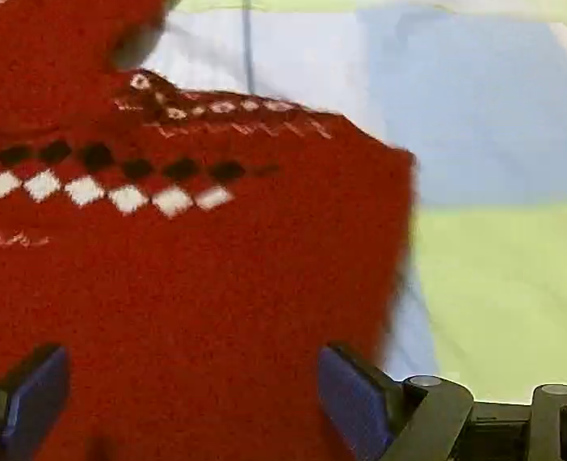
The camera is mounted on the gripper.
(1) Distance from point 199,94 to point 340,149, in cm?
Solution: 8.3 centimetres
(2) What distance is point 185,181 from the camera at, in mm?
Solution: 273 millimetres
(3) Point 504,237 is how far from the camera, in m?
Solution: 0.270 metres
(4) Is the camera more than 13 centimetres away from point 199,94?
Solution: Yes
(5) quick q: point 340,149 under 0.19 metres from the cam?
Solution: No
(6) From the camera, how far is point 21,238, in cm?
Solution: 25.2 centimetres
